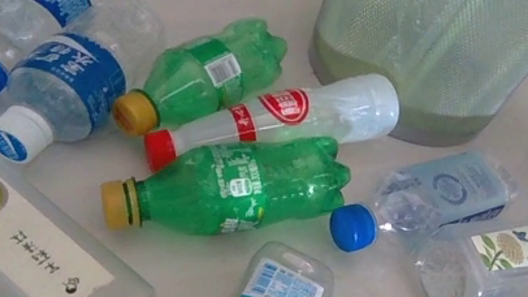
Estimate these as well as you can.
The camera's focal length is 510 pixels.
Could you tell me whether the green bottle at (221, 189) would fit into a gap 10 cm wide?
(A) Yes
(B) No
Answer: (A) Yes
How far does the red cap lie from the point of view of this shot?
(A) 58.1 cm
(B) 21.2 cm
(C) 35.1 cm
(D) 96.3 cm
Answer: (C) 35.1 cm
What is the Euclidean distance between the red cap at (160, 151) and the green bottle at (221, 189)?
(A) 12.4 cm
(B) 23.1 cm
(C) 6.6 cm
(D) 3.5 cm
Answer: (C) 6.6 cm
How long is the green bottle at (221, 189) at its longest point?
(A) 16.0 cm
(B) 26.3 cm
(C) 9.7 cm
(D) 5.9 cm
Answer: (A) 16.0 cm
